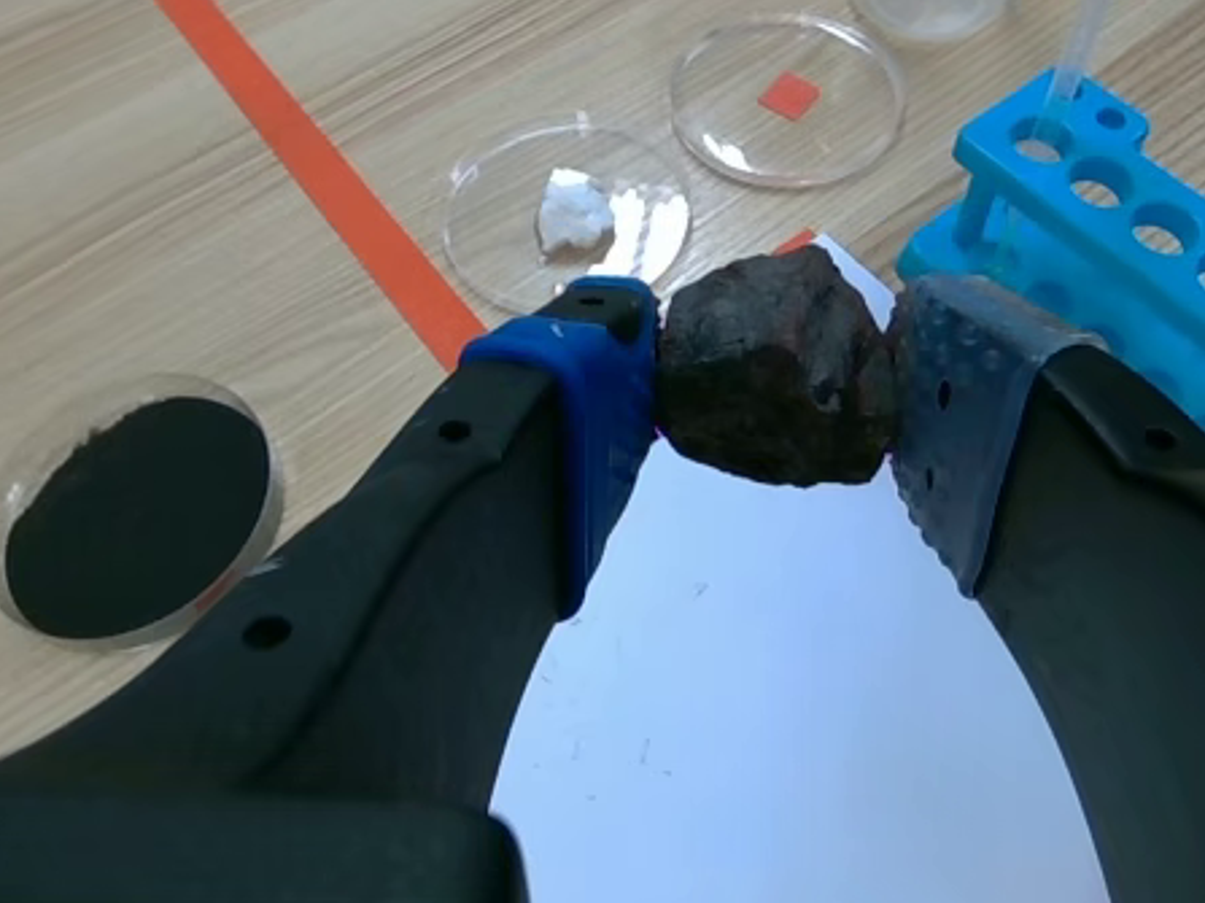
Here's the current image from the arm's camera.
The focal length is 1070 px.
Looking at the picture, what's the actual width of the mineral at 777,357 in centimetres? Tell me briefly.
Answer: About 3.0cm, judging by the image.
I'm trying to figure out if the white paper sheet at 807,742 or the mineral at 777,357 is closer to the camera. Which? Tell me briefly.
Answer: Closer: the mineral
